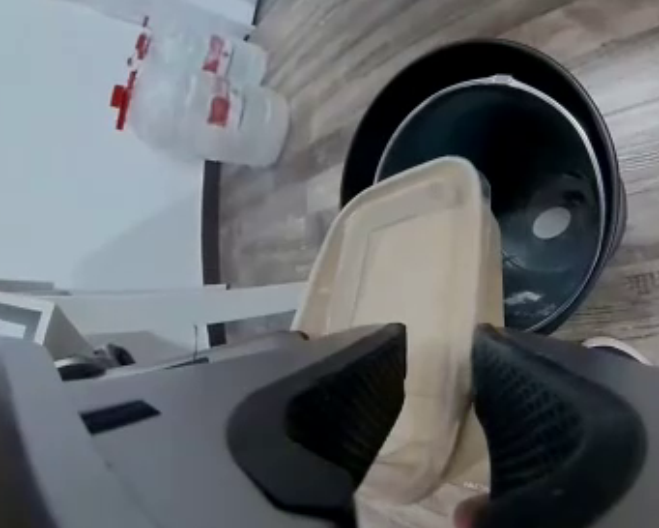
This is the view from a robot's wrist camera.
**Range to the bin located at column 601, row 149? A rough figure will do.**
Approximately 10 centimeters

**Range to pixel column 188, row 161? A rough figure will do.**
Approximately 154 centimeters

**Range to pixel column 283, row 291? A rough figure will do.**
Approximately 63 centimeters

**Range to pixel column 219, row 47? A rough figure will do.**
Approximately 104 centimeters

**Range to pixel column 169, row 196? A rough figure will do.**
Approximately 150 centimeters

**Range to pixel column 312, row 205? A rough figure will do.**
Approximately 84 centimeters

